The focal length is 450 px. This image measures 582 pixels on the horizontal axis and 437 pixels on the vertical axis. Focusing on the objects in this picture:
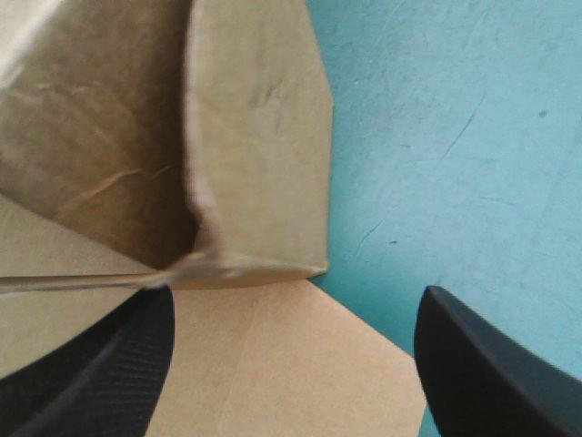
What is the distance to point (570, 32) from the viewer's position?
0.253m

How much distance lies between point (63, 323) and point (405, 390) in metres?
0.202

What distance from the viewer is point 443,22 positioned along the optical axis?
0.267m

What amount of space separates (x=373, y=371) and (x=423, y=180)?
0.107 m

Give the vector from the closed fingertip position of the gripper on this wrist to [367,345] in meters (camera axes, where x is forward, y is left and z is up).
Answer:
(0.120, -0.041, -0.048)

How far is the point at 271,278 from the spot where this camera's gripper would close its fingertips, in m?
0.102

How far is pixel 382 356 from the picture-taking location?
240 millimetres

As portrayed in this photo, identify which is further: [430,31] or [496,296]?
[430,31]

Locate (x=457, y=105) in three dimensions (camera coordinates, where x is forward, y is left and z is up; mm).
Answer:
(257, -95, 52)

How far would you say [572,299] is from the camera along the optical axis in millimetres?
230

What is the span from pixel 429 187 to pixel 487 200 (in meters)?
0.031

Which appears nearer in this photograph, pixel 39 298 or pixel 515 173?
pixel 515 173

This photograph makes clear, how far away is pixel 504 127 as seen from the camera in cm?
25.0

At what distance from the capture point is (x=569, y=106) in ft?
0.807

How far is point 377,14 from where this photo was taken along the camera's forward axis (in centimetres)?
27.5

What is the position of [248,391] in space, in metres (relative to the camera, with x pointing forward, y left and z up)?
(0.249, 0.023, -0.107)

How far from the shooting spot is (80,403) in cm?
7.2

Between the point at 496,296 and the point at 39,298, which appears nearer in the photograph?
the point at 496,296

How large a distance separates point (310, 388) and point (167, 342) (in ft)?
0.489

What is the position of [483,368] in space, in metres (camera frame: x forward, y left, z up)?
(0.085, -0.036, -0.032)

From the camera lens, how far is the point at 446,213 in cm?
24.8

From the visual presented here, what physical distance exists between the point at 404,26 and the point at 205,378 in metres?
0.235

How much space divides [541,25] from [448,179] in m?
0.103

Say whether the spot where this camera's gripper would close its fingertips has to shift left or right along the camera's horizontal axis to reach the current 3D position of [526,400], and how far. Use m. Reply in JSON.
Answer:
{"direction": "right", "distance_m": 0.035}

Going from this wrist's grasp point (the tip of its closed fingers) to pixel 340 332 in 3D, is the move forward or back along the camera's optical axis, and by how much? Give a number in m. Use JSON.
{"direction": "forward", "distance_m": 0.124}
